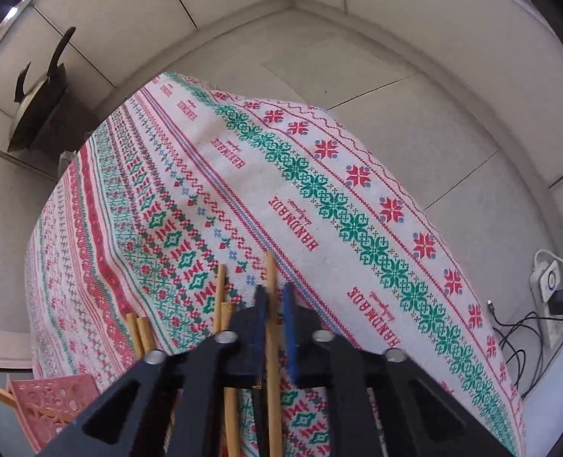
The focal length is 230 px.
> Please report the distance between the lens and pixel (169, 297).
It's 136 millimeters away.
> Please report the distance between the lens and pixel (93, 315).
It's 145 millimeters away.
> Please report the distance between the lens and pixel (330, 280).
It's 119 millimeters away.
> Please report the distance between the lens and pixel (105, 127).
It's 215 millimeters away.
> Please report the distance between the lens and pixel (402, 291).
It's 109 millimeters away.
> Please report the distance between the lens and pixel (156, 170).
It's 159 millimeters away.
